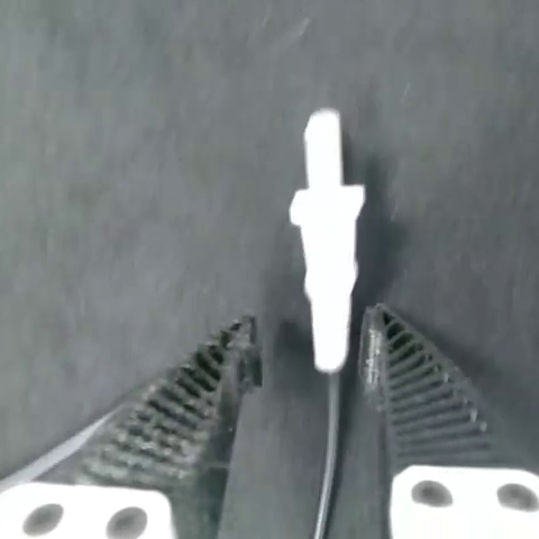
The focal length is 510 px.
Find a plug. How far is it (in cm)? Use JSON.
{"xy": [326, 225], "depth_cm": 11.9}
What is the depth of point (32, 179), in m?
0.126
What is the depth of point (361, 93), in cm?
11.9
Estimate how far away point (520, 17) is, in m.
0.115
